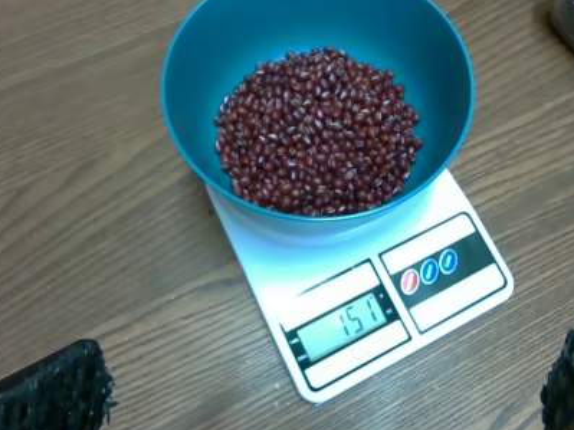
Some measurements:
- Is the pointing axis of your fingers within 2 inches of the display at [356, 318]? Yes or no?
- No
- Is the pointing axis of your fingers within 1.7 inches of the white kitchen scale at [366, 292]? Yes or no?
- No
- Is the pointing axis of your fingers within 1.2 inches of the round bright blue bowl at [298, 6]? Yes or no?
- No
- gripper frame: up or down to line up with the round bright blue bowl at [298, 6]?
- Up
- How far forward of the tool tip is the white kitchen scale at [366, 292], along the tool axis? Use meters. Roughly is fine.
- About 0.17 meters
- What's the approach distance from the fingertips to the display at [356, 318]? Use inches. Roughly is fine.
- About 6 inches
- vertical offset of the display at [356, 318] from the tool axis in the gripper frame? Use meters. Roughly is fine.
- Down 0.12 meters
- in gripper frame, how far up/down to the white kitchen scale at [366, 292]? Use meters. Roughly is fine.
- Down 0.11 meters
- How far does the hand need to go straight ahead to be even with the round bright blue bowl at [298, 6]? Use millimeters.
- About 254 millimeters
